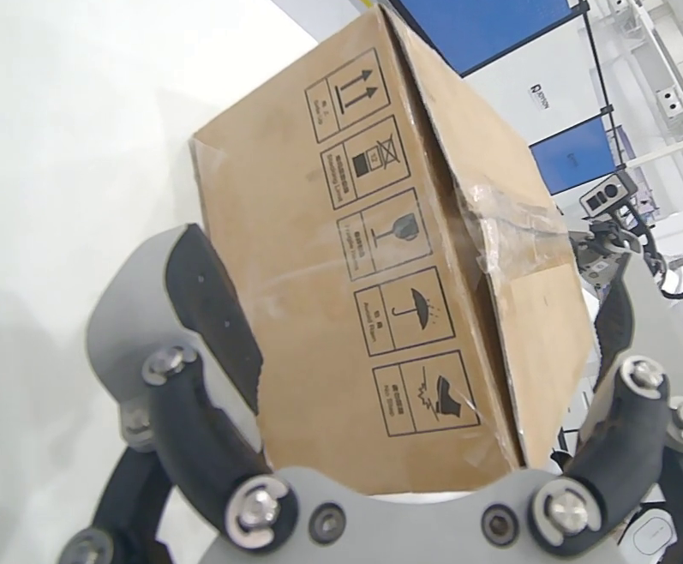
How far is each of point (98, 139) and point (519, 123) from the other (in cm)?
391.4

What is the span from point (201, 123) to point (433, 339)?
0.23m

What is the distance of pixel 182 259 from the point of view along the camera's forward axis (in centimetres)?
10.4

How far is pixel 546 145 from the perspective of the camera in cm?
371.8

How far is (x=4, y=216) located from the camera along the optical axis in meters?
0.20

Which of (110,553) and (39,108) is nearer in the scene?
(110,553)

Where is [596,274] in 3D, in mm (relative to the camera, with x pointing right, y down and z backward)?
(298, -6, -440)

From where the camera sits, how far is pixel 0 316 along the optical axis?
195 mm

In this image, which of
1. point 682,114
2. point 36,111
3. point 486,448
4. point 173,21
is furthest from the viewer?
point 682,114

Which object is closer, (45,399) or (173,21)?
(45,399)

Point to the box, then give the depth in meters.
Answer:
(284, 186), 0.240 meters

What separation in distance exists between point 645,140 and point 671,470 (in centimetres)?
632.0

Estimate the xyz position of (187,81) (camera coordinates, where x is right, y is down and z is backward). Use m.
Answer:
(-0.111, -0.143, -0.298)

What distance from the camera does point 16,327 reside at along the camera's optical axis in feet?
0.65

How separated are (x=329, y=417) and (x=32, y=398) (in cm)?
13.0

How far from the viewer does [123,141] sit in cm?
25.3

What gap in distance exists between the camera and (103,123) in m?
0.25

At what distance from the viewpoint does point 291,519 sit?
66 millimetres
